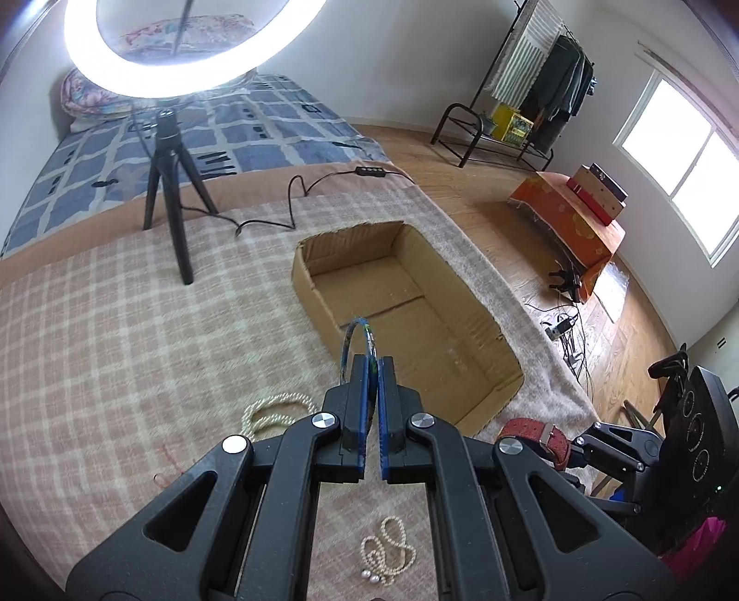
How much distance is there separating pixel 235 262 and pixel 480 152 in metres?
2.36

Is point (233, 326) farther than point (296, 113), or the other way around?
point (296, 113)

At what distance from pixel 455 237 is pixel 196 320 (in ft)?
1.44

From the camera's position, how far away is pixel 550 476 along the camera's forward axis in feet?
0.17

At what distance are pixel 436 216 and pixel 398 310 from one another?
0.26m

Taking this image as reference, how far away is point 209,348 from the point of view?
0.850 ft

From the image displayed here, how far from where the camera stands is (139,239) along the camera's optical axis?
0.30 m

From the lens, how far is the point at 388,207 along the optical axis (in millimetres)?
508

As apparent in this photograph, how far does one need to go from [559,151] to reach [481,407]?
11.001ft

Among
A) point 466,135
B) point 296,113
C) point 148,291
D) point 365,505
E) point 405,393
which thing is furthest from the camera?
point 466,135

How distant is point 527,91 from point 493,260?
1546mm

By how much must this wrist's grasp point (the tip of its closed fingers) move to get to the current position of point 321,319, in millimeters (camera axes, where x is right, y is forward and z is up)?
(-48, 148, 8)

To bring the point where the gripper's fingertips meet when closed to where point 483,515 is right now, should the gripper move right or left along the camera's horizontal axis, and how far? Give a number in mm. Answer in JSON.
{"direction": "right", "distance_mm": 24}

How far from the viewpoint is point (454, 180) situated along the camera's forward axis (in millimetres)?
1522

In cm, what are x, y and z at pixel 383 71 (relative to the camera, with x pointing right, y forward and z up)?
(8.2, 139.2, 137.5)

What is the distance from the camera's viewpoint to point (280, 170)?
1.582 feet

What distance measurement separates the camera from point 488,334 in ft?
1.07

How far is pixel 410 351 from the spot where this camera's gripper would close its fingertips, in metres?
0.21

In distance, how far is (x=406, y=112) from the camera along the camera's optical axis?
5.768 feet

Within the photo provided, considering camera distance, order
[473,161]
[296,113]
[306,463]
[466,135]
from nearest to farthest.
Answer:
1. [306,463]
2. [296,113]
3. [473,161]
4. [466,135]

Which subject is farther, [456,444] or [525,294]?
[525,294]

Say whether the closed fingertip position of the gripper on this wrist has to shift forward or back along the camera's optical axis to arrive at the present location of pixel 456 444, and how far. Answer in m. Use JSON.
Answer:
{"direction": "back", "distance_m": 0.062}

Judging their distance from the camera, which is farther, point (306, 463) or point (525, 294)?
point (525, 294)

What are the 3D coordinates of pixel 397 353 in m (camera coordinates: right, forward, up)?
(0.031, 0.324, -0.072)

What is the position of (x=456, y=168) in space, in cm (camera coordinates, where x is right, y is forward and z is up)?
(55.8, 166.8, 79.7)

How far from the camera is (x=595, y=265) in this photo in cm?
122.1

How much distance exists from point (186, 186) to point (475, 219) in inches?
49.07
